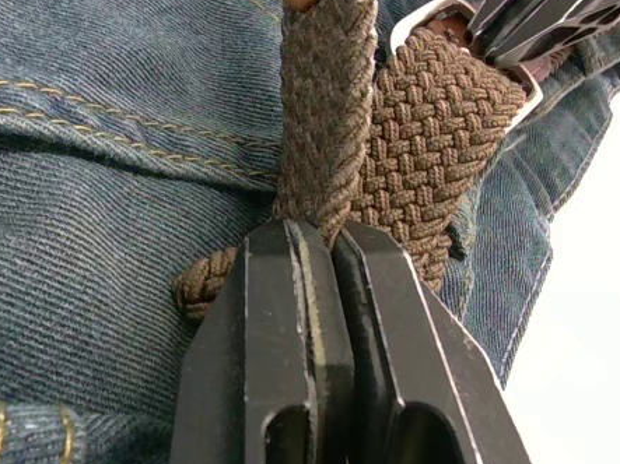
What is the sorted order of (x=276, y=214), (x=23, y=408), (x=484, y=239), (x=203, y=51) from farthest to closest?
(x=484, y=239) > (x=203, y=51) > (x=276, y=214) > (x=23, y=408)

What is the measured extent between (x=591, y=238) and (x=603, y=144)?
0.060 metres

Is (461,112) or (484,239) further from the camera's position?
(484,239)

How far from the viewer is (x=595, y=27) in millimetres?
153

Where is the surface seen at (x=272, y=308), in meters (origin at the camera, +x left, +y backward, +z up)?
(0.004, -0.063, -0.009)

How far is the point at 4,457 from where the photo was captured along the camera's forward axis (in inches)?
2.52

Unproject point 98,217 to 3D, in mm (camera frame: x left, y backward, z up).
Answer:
(35, -90, 2)

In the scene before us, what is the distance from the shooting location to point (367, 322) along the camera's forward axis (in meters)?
0.065

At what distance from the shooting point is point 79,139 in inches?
3.52

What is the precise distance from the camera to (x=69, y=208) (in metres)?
0.086

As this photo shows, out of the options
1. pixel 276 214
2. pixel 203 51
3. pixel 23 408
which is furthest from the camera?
pixel 203 51

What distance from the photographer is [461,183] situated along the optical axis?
11.1 centimetres

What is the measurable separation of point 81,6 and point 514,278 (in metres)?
0.141

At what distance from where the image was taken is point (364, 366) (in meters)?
0.061

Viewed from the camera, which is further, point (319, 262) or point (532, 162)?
point (532, 162)

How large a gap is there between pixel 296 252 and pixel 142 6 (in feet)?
0.245

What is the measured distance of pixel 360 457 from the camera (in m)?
0.062

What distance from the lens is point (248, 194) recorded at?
0.377ft

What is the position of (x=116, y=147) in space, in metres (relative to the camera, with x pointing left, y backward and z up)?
(0.034, -0.095, 0.015)

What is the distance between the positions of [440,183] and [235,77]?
0.052 meters

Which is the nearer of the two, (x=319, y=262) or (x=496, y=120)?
(x=319, y=262)

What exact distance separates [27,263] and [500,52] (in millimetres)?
120

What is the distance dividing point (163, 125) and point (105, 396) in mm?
52
